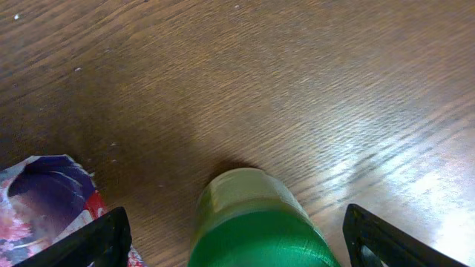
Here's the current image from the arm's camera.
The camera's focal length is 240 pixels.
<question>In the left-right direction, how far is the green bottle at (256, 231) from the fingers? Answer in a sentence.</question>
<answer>That's 0.007m right.</answer>
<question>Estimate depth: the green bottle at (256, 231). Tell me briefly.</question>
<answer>Depth: 0.084m.</answer>
